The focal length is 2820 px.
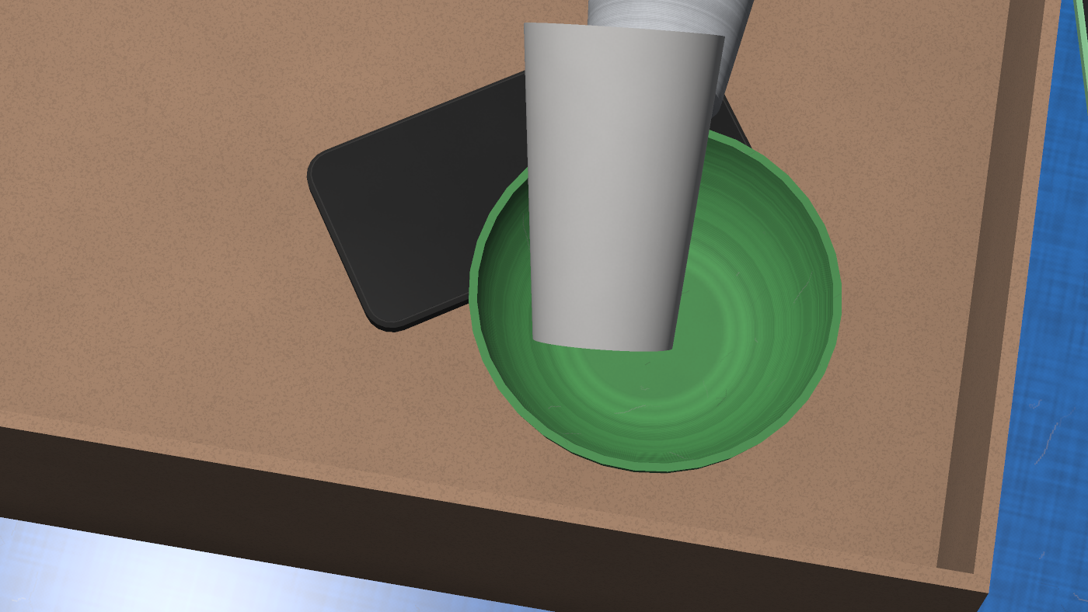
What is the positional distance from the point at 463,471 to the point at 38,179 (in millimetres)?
198

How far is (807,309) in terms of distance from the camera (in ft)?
3.335

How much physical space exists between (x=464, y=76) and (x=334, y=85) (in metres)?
0.050

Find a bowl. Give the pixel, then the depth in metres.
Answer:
(723, 339), 1.033 metres

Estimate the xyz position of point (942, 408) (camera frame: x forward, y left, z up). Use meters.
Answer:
(1.032, -0.146, -0.037)

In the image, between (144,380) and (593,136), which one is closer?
(593,136)

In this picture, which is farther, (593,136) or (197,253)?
(197,253)

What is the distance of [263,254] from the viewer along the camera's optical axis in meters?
1.051

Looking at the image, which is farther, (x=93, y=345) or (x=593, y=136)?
(x=93, y=345)

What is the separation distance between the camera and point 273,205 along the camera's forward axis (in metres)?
1.058

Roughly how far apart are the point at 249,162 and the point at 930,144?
10.14 inches

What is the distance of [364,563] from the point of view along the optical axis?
0.990 metres

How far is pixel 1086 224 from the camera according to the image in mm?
1060

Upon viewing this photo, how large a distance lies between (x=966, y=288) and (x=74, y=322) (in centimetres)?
33.1

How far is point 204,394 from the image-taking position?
3.386ft

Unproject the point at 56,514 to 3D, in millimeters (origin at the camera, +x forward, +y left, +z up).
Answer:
(1001, 173, -74)

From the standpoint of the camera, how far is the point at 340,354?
1.038 metres

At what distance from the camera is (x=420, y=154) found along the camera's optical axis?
1.056 m
